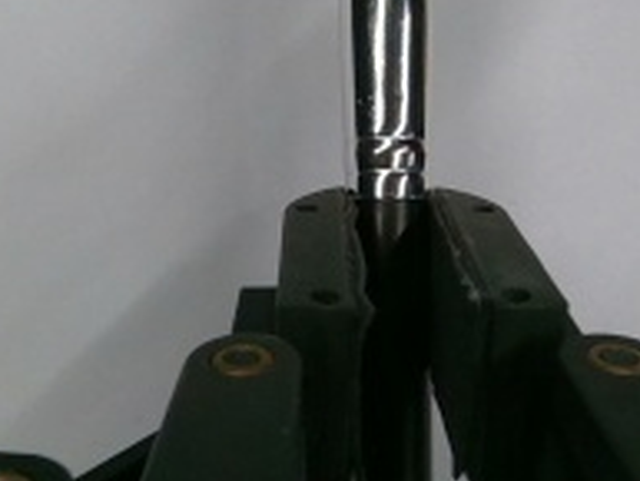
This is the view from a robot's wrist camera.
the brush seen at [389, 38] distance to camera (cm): 9.1
